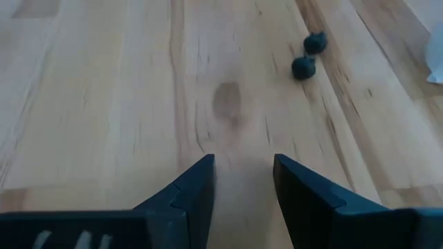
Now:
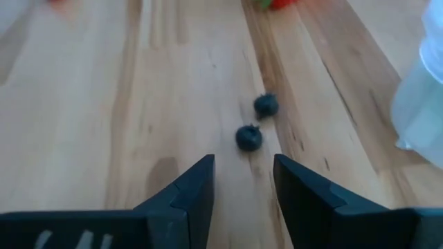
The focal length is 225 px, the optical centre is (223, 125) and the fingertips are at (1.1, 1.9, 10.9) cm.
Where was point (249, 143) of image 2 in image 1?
[305, 69]
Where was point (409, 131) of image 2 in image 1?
[438, 69]
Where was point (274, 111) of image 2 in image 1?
[323, 47]
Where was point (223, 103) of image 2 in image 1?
[273, 43]
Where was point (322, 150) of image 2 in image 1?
[366, 83]
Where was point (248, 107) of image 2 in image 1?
[298, 46]
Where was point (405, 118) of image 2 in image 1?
[435, 59]
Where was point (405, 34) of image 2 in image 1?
out of view
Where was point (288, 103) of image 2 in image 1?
[331, 45]
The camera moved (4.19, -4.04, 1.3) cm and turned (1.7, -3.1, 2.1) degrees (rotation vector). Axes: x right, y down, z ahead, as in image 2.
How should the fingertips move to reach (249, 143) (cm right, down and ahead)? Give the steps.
Match in image 1: (305, 69)
Lens distortion: small
Corrected for the turn = (305, 69) rotated by (-1.7, 3.1, -2.1) degrees = (316, 72)
Shift in y = 72 - 143 = -71 px
Pixels from centre = 72 - 125 = -53 px
Depth = (focal length · move down - pixels from centre · move ahead) / shift = (225 · (-4.04) - (-53) · 1.3) / (-71) = (-909 - (-68.9)) / (-71) = -840.1 / (-71) = 11.8 cm
Right of the camera = (x - centre x) · depth / focal length = (249 - 223) · 11.8 / 225 = 1.4 cm
Down from the camera = (y - centre y) · depth / focal length = (143 - 125) · 11.8 / 225 = 0.9 cm
From the fingertips = (right, down, depth) - fingertips = (1.4, 0.9, 11.8) - (1.1, 1.9, 10.9) = (0.3, -1.0, 0.9) cm
Between the fingers? maybe
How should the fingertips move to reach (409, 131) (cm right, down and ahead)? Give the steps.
Match in image 1: (438, 69)
Lens distortion: small
Corrected for the turn = (438, 69) rotated by (-1.7, 3.1, -2.1) degrees = (459, 65)
Shift in y = 65 - 131 = -66 px
Pixels from centre = 65 - 125 = -60 px
Depth = (focal length · move down - pixels from centre · move ahead) / shift = (225 · (-4.04) - (-60) · 1.3) / (-66) = (-909 - (-78)) / (-66) = -831 / (-66) = 12.6 cm
Right of the camera = (x - centre x) · depth / focal length = (409 - 223) · 12.6 / 225 = 10.4 cm
Down from the camera = (y - centre y) · depth / focal length = (131 - 125) · 12.6 / 225 = 0.3 cm
From the fingertips = (right, down, depth) - fingertips = (10.4, 0.3, 12.6) - (1.1, 1.9, 10.9) = (9.3, -1.6, 1.7) cm
Between the fingers? no
